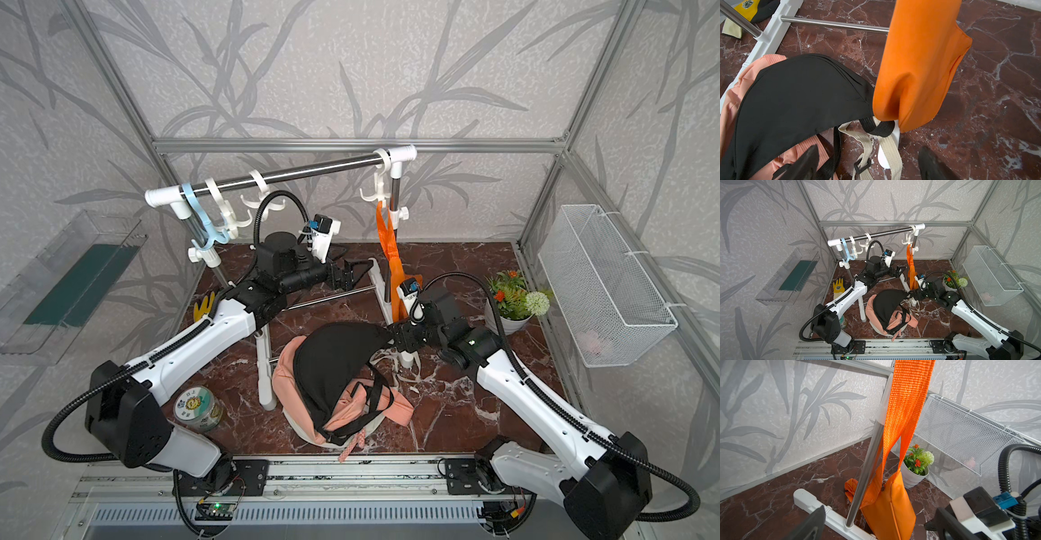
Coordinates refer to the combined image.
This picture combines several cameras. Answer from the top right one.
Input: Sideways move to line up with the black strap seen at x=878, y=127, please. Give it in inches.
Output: Right: 0.6 in.
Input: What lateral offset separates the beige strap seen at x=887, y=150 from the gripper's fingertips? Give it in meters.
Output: Right: 0.032 m.
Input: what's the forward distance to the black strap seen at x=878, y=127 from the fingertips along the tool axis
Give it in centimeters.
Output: About 9.1 cm.
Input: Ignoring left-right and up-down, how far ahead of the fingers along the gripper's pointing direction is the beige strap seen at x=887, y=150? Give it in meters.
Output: About 0.082 m.
